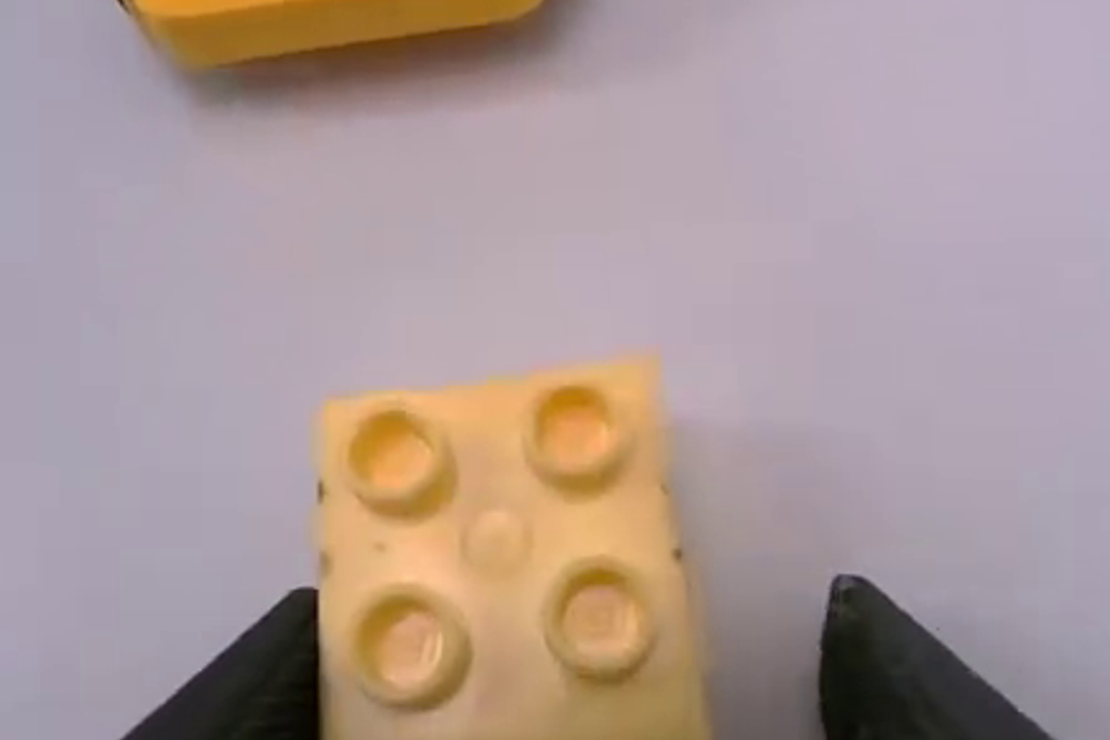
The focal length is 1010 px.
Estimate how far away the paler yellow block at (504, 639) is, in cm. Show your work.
True span ≈ 3.2 cm
Opposite edges: (323, 664), (692, 614)
Apparent span = √((692 - 323)² + (664 - 614)²) = 372 px
Depth = focal length · true span / apparent span = 1010 · 3.2 / 372 = 8.7 cm
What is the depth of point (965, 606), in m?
0.10
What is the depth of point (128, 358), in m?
0.12
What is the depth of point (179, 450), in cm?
11.4
